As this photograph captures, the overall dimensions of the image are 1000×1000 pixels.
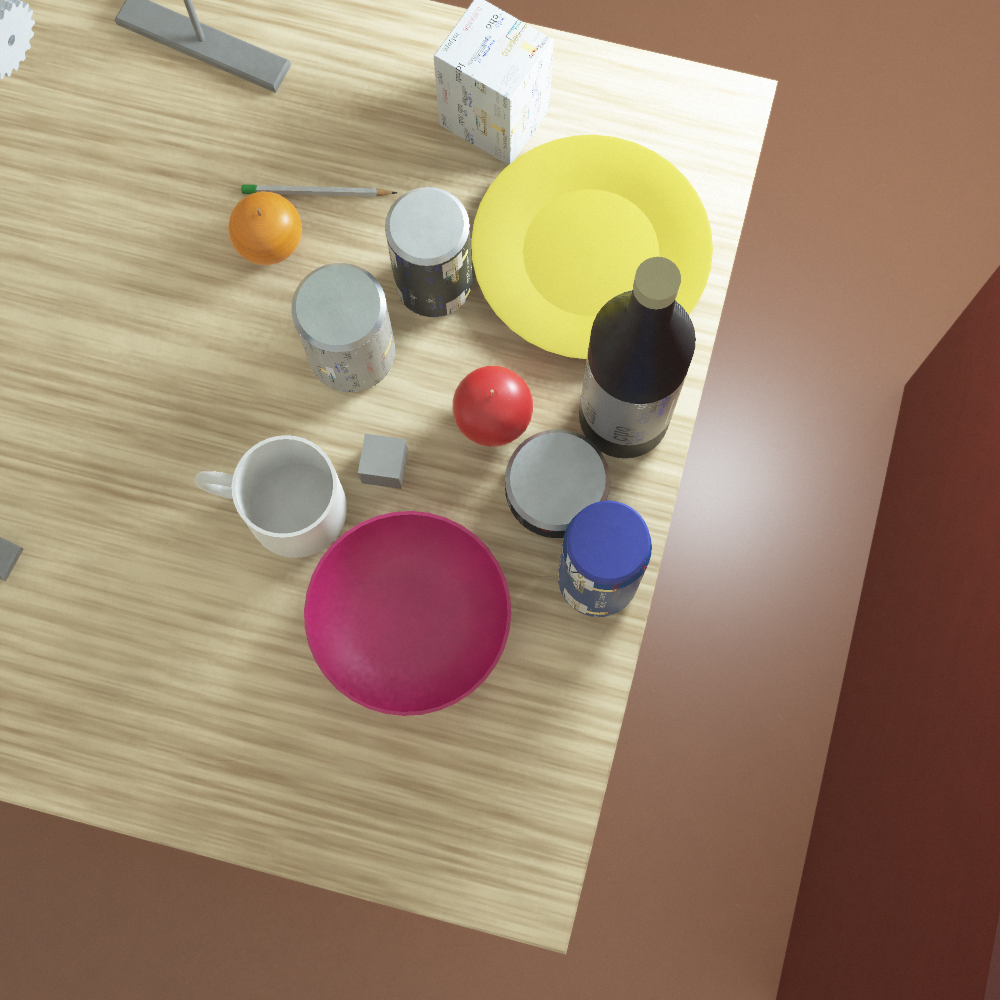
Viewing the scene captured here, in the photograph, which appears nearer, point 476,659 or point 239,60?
point 476,659

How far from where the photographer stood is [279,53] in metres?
1.386

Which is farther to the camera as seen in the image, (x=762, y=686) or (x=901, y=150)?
(x=901, y=150)

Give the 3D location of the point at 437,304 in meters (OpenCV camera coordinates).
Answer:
(-0.052, -0.162, 1.292)

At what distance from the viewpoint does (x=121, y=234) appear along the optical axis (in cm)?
134.5

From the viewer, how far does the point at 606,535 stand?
1.131 meters

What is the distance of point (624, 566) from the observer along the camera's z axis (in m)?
1.126

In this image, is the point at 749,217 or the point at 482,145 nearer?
the point at 482,145

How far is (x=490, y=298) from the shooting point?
4.293 ft

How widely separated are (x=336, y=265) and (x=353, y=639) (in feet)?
0.976

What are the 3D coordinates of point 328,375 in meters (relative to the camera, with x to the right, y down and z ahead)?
(-0.140, -0.101, 1.270)

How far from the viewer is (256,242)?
1290 millimetres

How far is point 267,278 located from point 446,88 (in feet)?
0.724

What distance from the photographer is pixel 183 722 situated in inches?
48.95

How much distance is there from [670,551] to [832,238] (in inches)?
18.91

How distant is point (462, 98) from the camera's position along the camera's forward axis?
1.293m

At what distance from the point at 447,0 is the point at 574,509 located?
1152mm
